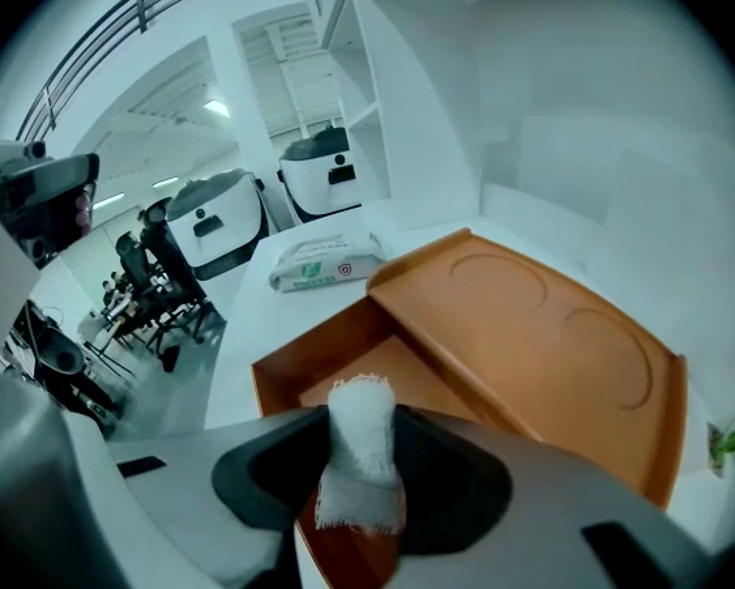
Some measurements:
<question>Which is nearer in depth, the small white gauze roll at x=362, y=426 or the point at x=287, y=235?</question>
<answer>The small white gauze roll at x=362, y=426</answer>
<question>Using depth, how far is the point at x=234, y=307 from the point at x=307, y=205?</question>
<answer>About 35.1 inches</answer>
<question>What's the as-the-crow-flies distance from the point at x=355, y=274 to the small white gauze roll at x=362, y=426?</question>
<answer>About 9.2 inches</answer>
<question>For this image, determine the depth of the point at x=390, y=146.</question>
<answer>About 12.2 inches</answer>
<question>Which one's further back, the point at x=246, y=391 or the point at x=355, y=274?</question>
<answer>The point at x=355, y=274</answer>
